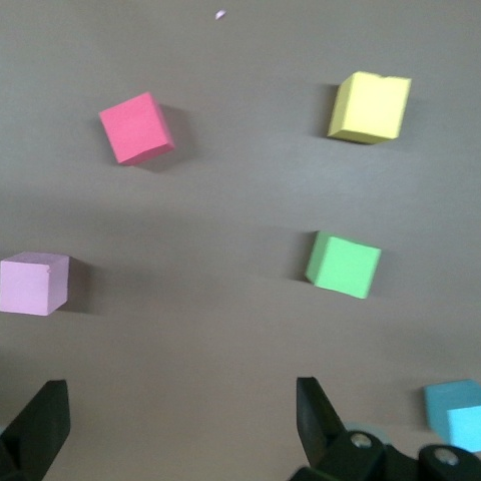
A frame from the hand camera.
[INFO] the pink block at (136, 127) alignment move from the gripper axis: left 2.6 inches; up 6.0 inches
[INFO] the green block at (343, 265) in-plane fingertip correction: right 6.6 inches; up 0.0 inches
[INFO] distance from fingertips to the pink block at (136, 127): 12.8 inches
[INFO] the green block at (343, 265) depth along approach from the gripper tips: 11.0 inches
